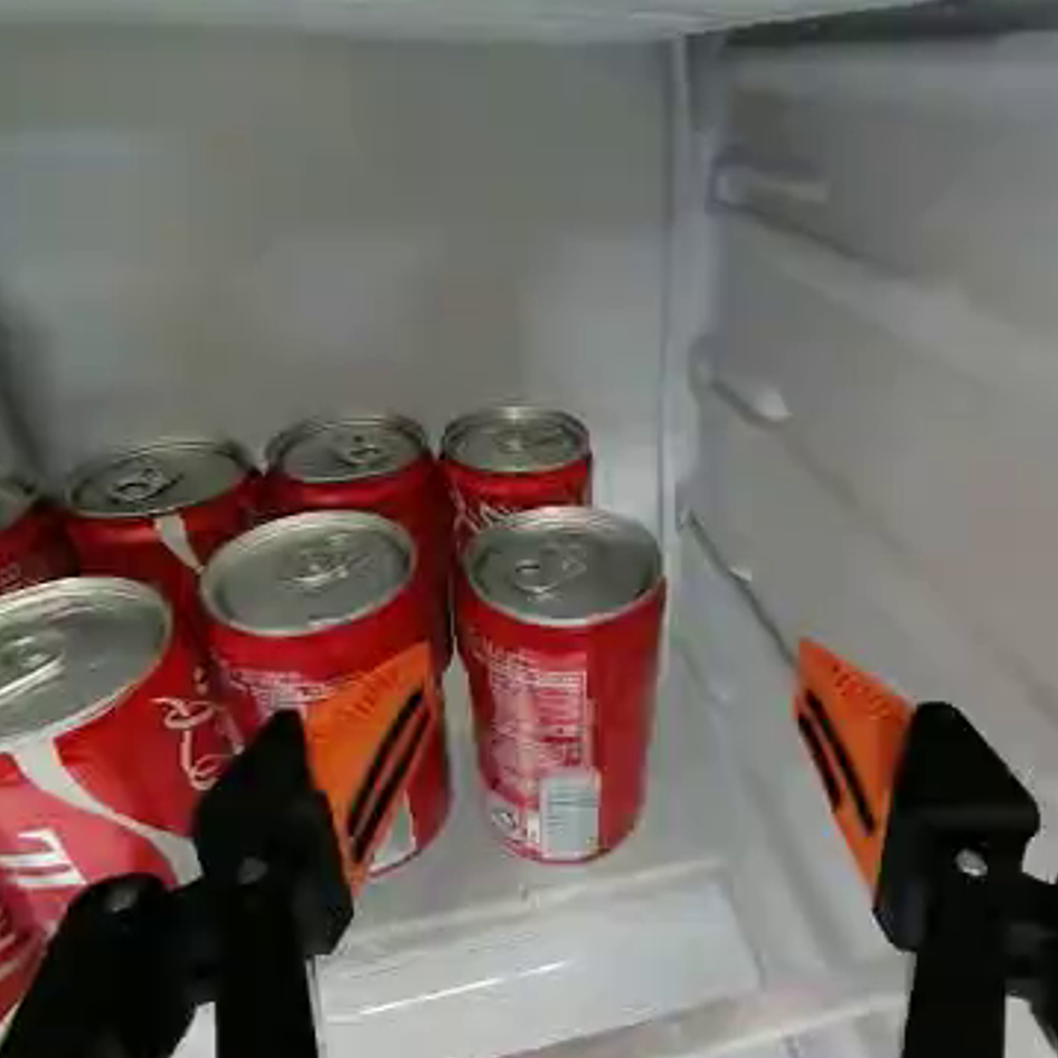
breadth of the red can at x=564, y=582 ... 5.1 cm
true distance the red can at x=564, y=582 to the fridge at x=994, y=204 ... 14.4 cm
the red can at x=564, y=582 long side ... 11.0 cm
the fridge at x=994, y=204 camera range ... 17.5 cm
